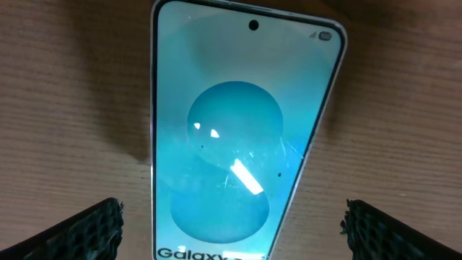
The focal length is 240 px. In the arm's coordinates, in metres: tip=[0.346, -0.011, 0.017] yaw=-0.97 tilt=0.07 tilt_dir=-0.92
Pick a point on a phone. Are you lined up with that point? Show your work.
Phone: pixel (246, 61)
Where the gripper would land: (228, 184)
Error right in the picture ≈ 0.007 m
Error up in the picture ≈ 0.056 m
Picture right, in the arm's axes = (cos(yaw), sin(yaw)) = (cos(-0.97), sin(-0.97)) = (0.565, -0.825)
Picture up, in the arm's axes = (-sin(yaw), cos(yaw)) = (0.825, 0.565)
Move = error right × picture right + error up × picture up = 0.007 × (0.565, -0.825) + 0.056 × (0.825, 0.565) = (0.050, 0.026) m
New position = tip + move = (0.346, -0.011) + (0.050, 0.026) = (0.396, 0.015) m
Length of the move = √(0.050² + 0.026²) = 0.056 m
Lined up (within 0.02 m)? 0.056 ≥ 0.02, so no
